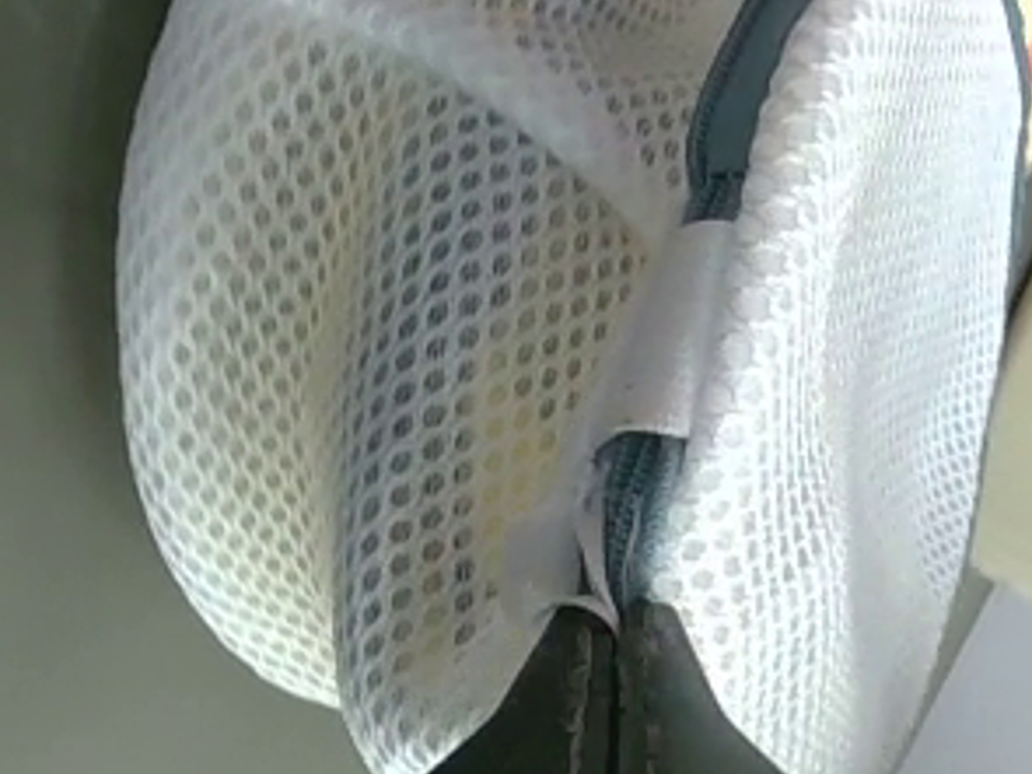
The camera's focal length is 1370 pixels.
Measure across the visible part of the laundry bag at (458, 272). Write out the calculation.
Real size ≈ 14.0 cm
Edge pixels: (122, 233), (998, 336)
Size in the image = √((998 − 122)² + (336 − 233)²) = 882 px
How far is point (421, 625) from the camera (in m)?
0.17
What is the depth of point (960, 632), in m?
0.78
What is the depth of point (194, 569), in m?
0.20
